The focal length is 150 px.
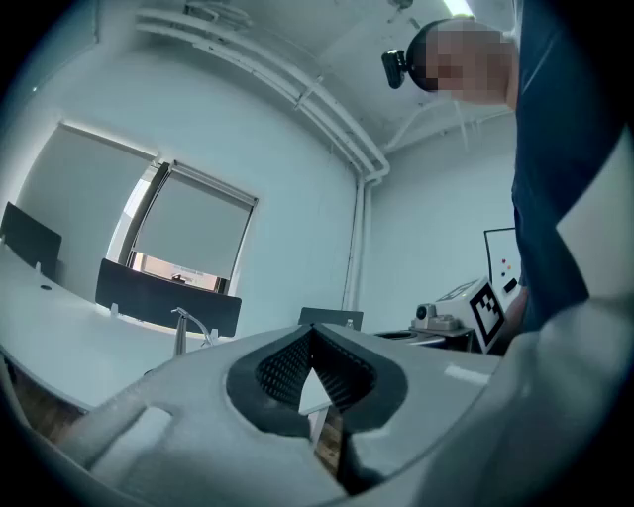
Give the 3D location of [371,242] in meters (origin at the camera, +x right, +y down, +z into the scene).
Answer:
(0.704, -0.130, 1.837)

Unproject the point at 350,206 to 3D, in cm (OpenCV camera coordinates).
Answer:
(42.7, -58.6, 183.9)

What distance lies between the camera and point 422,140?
1.725 metres

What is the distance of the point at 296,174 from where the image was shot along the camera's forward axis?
4.386 ft

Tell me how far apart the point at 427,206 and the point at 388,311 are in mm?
1267

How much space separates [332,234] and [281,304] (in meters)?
0.862

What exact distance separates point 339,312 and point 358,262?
62.8 centimetres

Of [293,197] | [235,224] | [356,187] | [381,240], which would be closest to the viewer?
[235,224]

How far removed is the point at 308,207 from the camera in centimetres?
137.9

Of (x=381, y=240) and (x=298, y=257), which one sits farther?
(x=381, y=240)

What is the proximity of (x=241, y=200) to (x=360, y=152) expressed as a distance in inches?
61.02

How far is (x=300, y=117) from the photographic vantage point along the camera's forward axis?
1.450m

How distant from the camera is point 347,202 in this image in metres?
1.806

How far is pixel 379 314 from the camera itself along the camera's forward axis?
1.450 metres

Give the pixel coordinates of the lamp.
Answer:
(180, 336)

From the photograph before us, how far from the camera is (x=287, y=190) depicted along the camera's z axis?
125.0 centimetres

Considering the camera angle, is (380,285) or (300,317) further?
(380,285)

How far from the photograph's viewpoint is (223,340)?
0.695 metres
